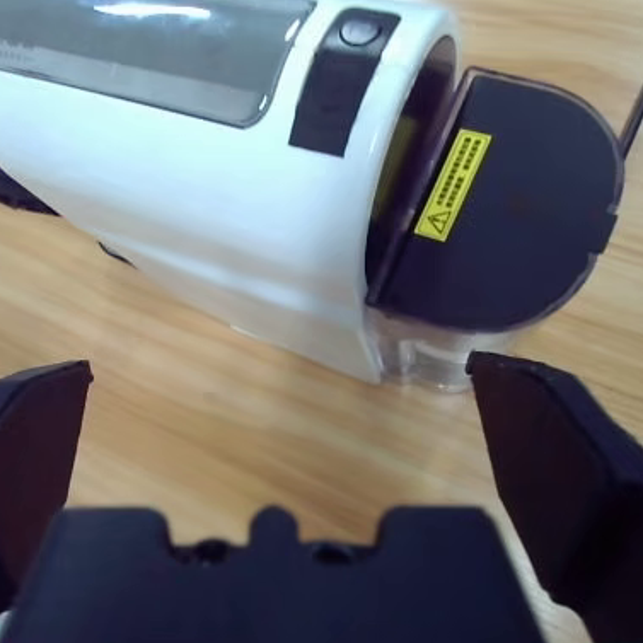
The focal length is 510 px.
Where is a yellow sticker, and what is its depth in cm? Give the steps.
Location: (471, 144)
Edge pixels: (429, 238), (476, 132)
Apparent size = sqrt((476 - 429)^2 + (238 - 132)^2) = 116 px
True size ≈ 4.6 cm
Depth = focal length * true size / apparent size = 510 * 4.6 / 116 = 20.2 cm
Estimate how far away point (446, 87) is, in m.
0.201
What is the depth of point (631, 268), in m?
0.326
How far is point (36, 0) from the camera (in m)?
0.195
